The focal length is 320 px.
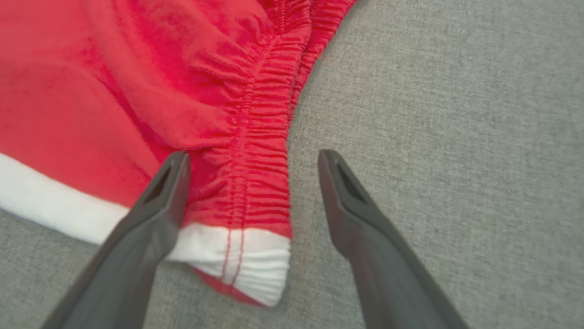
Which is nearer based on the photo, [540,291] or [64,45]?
[540,291]

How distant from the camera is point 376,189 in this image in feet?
0.41

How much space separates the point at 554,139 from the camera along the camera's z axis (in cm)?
13.6

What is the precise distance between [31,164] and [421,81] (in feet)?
0.56

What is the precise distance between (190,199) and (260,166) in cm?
2.6

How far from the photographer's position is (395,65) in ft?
0.48

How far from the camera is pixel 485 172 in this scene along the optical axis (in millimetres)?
129

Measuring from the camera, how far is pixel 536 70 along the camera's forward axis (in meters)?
0.15

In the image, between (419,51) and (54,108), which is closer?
(54,108)

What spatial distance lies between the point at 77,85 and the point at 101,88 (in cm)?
1.1

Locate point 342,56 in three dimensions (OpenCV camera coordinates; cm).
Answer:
(2.3, -4.9, 14.7)

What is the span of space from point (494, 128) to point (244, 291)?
11.2 centimetres

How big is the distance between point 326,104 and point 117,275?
10.1 cm

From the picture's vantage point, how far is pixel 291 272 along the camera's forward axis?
0.372 ft

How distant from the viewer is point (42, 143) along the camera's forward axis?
0.401 feet

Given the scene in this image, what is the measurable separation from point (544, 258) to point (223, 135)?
11.3cm

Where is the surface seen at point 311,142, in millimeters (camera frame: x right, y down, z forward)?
(7, -9, 129)

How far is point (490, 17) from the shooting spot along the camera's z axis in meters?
0.16

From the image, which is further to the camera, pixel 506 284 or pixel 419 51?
pixel 419 51

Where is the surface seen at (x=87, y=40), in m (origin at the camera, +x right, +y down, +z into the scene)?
(-0.100, -0.061, 0.141)

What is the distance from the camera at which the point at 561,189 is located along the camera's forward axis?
0.13 meters
